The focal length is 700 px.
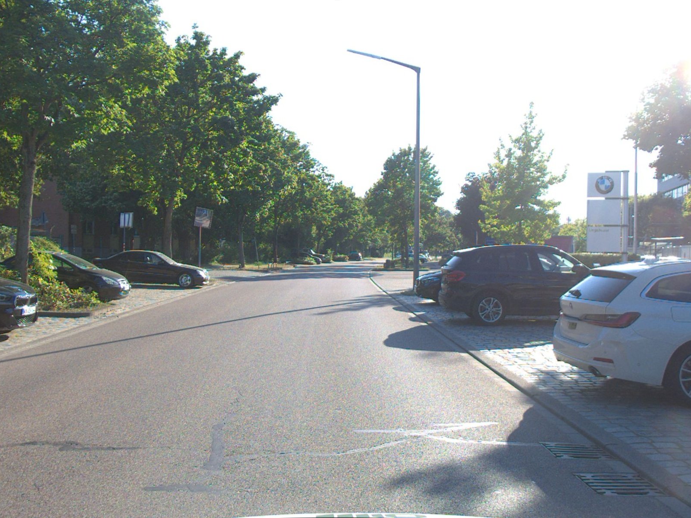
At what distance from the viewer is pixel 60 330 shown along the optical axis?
14.2 m

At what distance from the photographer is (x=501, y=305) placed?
15.0 m

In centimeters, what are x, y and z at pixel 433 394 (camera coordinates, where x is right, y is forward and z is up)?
(97, 772, -142)

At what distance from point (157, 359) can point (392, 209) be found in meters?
52.4

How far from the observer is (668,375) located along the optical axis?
713 cm

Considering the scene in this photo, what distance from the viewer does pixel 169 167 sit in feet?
101

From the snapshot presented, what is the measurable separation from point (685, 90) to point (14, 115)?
57.8 feet

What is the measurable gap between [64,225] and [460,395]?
6441 centimetres

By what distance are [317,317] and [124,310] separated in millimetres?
5747

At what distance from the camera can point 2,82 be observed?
14.7 meters

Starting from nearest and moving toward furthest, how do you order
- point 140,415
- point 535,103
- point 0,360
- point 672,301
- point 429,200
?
1. point 140,415
2. point 672,301
3. point 0,360
4. point 535,103
5. point 429,200

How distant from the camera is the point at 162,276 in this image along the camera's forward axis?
1165 inches

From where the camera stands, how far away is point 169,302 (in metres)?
21.7

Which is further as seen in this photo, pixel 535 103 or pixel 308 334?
pixel 535 103

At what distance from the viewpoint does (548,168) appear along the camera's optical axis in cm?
4159

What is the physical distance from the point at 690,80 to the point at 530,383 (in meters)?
12.8

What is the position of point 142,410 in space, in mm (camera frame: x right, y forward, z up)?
(-2024, 6921, -1437)

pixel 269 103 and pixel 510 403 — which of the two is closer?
pixel 510 403

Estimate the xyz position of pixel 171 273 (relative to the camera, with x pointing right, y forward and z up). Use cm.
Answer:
(-739, 2957, -61)

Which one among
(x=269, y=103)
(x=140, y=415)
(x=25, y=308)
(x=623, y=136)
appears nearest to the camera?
(x=140, y=415)

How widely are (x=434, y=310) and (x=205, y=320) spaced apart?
603 centimetres

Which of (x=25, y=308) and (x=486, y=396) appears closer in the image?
(x=486, y=396)

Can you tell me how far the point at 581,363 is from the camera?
7.74 m
